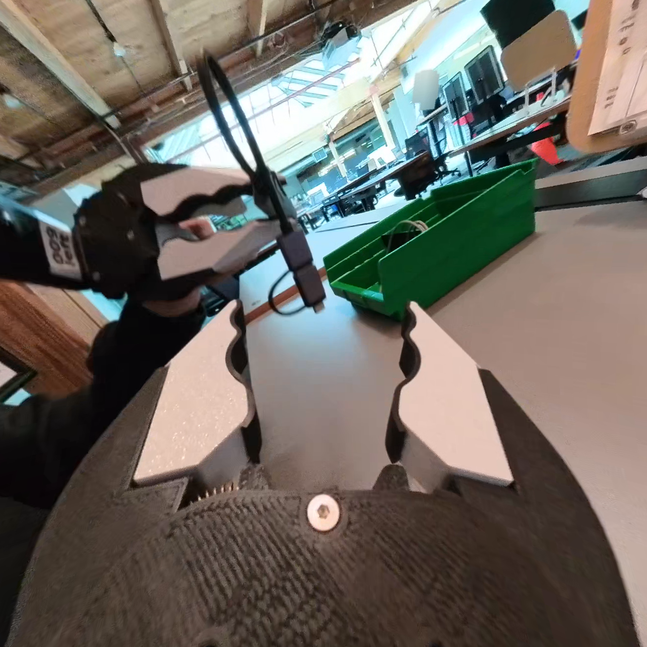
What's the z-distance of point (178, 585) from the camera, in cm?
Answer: 4
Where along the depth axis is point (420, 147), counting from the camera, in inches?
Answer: 152
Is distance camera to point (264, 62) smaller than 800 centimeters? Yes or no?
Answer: yes
